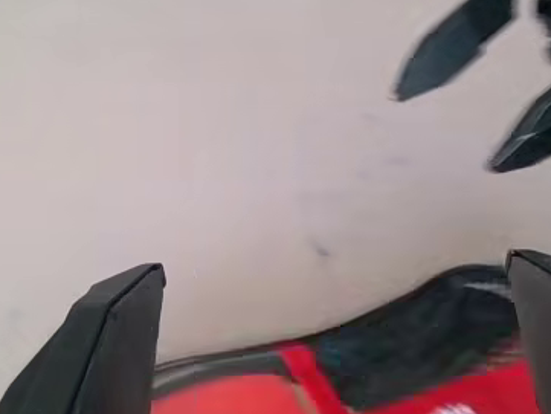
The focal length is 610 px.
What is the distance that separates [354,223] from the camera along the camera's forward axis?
363 mm

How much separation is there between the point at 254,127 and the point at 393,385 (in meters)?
0.25

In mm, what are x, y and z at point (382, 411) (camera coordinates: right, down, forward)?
(45, 86, 247)

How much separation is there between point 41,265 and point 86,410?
0.29 metres

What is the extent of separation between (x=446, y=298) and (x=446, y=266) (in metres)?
0.04

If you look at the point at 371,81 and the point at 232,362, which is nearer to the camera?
the point at 232,362

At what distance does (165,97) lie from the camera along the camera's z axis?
19.60 inches

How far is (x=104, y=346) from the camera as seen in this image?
0.09 metres

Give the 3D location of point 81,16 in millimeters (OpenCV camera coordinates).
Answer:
(-199, -195, 645)

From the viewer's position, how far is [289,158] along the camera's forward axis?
0.42 meters

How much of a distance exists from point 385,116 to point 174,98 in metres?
0.17

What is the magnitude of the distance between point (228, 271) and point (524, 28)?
1.302 feet

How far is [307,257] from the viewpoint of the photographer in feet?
1.12

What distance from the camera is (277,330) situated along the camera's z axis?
0.990 ft

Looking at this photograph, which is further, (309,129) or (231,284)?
(309,129)

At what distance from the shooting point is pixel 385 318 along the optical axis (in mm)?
291

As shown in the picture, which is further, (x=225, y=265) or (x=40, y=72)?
(x=40, y=72)

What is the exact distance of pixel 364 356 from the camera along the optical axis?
0.27 m

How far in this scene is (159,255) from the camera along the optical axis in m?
0.35

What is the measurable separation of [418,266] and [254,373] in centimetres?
11.7

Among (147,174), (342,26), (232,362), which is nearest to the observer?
(232,362)

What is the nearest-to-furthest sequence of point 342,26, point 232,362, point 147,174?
point 232,362 → point 147,174 → point 342,26

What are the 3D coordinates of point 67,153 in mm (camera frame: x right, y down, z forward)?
(-148, -37, 440)
